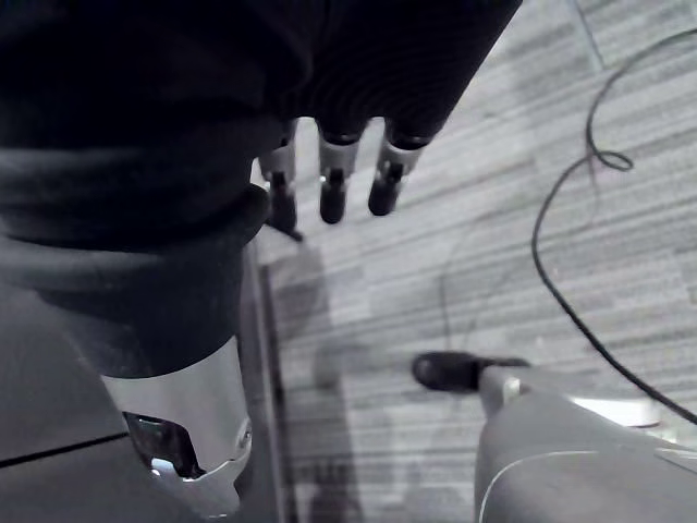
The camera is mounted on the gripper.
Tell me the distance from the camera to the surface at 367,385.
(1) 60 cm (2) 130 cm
(1) 60 cm
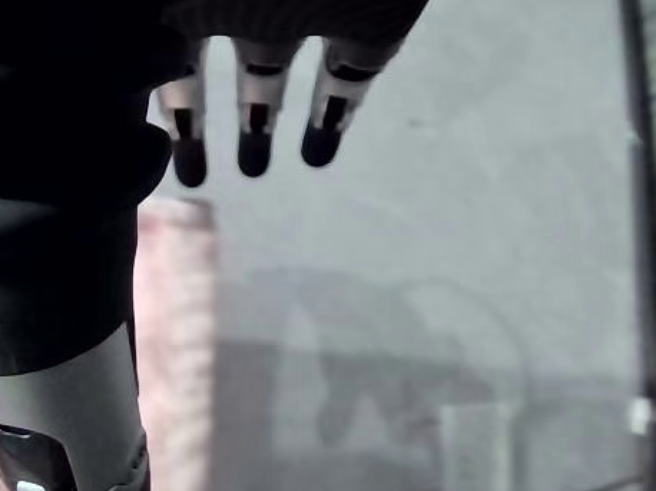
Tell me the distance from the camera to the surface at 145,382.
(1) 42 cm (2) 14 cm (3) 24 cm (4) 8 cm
(3) 24 cm
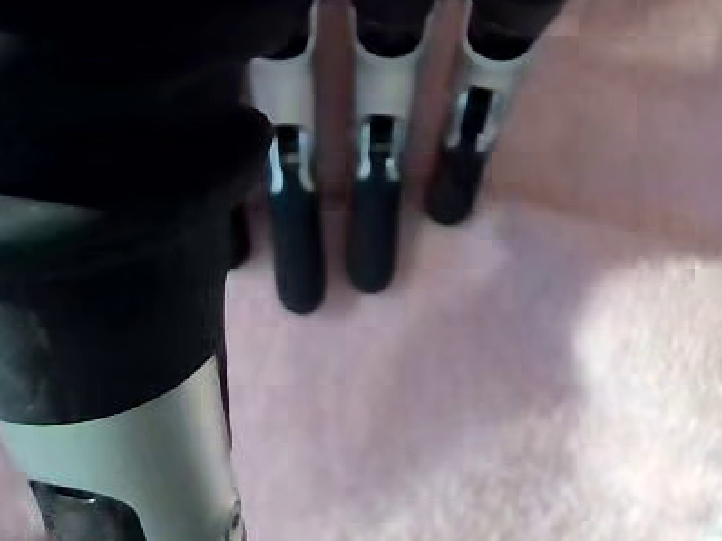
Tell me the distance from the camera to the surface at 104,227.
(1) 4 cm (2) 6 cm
(2) 6 cm
